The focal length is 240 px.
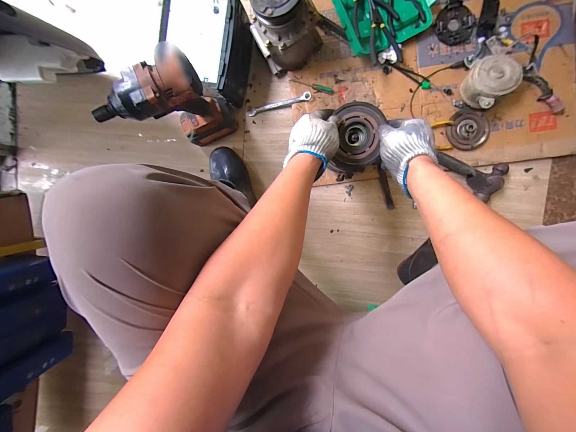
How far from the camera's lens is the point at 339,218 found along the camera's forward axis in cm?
68.5

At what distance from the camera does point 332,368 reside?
0.978ft

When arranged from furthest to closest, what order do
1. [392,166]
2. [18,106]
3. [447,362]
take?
1. [18,106]
2. [392,166]
3. [447,362]

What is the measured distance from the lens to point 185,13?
0.561m

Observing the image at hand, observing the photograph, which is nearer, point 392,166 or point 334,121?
point 392,166

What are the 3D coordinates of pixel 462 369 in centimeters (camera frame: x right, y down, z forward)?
(19.7, 17.4, 27.6)

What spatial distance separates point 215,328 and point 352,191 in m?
0.547

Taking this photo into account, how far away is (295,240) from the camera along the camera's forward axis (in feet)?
0.955

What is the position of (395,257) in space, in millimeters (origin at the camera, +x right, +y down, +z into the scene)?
(301, 116, 685)

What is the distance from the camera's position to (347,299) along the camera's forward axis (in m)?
0.705

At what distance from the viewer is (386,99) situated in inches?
25.02

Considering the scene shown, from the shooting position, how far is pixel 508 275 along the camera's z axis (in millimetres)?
216

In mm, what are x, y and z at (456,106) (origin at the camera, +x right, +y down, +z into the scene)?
(429, -279, 623)

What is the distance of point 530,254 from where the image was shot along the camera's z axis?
0.216 m

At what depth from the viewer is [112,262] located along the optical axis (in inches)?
7.65

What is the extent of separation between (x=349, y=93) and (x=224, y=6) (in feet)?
1.155

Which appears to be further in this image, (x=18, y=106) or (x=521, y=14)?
(x=18, y=106)

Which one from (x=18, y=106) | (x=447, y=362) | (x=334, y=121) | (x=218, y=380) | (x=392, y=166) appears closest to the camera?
(x=218, y=380)

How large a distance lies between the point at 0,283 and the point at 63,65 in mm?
488

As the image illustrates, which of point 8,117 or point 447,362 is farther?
point 8,117

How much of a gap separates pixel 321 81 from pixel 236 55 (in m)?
0.222

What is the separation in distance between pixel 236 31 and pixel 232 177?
33.6 centimetres

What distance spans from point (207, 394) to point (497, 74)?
2.555 ft
